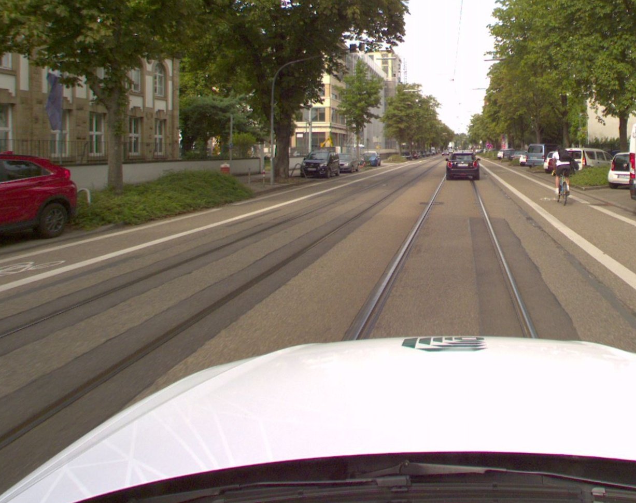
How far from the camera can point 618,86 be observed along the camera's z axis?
17.8m

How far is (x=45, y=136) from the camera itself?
1014 inches

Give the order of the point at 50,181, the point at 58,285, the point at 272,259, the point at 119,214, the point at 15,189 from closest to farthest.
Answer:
1. the point at 58,285
2. the point at 272,259
3. the point at 15,189
4. the point at 50,181
5. the point at 119,214

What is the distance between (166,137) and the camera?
34748mm

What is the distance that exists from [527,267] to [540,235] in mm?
2815

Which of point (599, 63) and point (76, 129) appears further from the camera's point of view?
point (76, 129)

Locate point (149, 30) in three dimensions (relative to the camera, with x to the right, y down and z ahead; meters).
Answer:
(-4.20, -5.57, 13.29)

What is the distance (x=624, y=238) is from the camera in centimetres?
796

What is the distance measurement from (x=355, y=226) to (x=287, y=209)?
423 centimetres

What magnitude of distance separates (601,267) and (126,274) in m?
6.06

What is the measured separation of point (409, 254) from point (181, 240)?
13.9 ft

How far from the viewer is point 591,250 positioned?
23.5ft

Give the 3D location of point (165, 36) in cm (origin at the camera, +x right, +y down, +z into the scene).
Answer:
(-449, -641, 1567)

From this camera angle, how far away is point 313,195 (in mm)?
18214

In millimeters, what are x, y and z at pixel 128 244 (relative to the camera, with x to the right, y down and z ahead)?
(-3146, -223, 9942)

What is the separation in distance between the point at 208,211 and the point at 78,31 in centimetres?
541

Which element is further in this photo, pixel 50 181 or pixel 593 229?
pixel 50 181

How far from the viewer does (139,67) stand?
1429cm

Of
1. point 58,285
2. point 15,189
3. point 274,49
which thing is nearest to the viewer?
point 58,285

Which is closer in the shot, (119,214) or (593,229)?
(593,229)

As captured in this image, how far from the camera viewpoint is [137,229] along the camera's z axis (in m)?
12.2

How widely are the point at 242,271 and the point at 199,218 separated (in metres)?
6.94

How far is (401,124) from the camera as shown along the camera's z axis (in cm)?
6964
